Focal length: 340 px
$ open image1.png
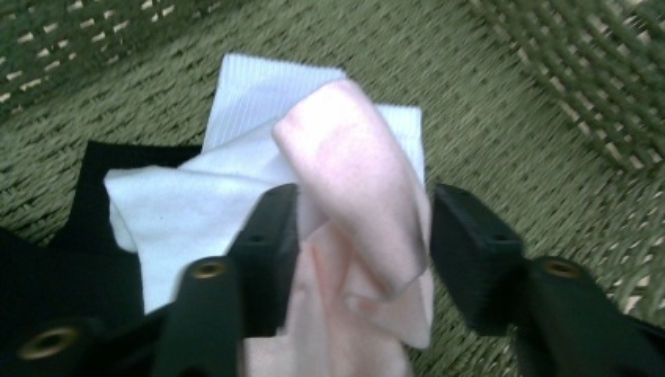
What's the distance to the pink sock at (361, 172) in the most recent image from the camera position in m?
0.093 metres
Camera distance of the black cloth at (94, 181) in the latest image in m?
0.155 metres
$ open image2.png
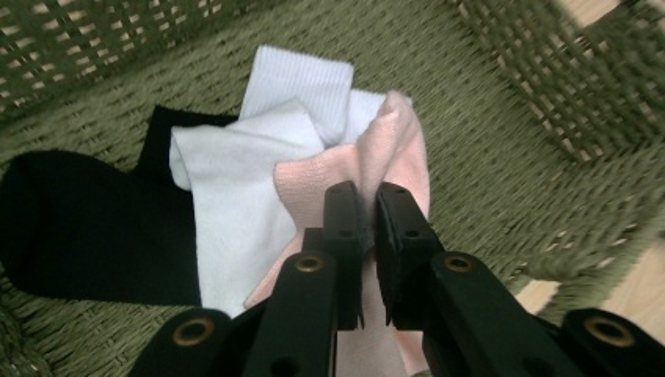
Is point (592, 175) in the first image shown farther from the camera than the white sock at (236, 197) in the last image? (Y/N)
Y
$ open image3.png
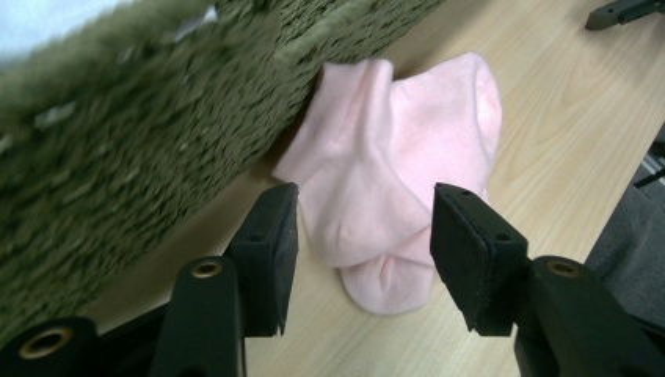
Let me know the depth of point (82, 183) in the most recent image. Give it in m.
0.082 metres
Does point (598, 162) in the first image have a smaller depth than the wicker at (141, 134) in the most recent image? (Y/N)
N
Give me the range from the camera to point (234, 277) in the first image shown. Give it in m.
0.066 metres
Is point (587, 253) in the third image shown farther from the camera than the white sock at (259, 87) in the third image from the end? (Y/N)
Y
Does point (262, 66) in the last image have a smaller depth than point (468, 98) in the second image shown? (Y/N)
Y
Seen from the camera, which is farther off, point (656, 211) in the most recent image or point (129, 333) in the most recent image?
Point (656, 211) in the most recent image
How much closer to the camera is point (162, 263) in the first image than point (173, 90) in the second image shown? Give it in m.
0.088 metres
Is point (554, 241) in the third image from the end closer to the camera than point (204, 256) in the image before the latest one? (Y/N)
N
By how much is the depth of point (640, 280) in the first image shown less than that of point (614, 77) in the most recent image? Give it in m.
0.123 metres
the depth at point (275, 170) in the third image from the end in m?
0.152 metres
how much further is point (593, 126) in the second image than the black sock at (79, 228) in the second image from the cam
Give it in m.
0.066 metres
